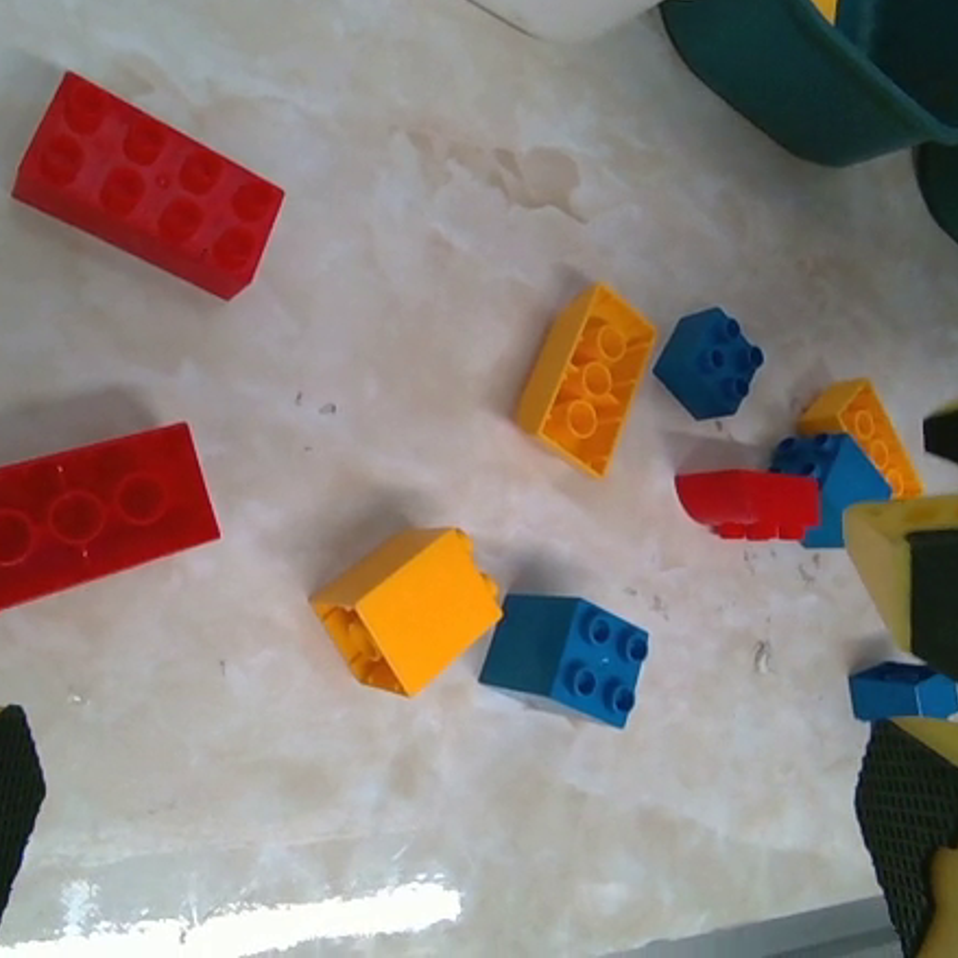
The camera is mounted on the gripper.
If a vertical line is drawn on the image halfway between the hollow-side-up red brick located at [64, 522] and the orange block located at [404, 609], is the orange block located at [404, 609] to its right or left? right
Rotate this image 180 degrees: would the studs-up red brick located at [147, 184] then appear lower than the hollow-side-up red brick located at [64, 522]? yes
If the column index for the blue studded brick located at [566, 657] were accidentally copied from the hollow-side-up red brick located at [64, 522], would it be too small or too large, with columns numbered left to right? too small
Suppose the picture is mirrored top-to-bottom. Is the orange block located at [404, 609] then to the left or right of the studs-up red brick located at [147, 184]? right
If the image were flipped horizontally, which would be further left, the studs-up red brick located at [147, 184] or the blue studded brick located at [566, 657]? the blue studded brick
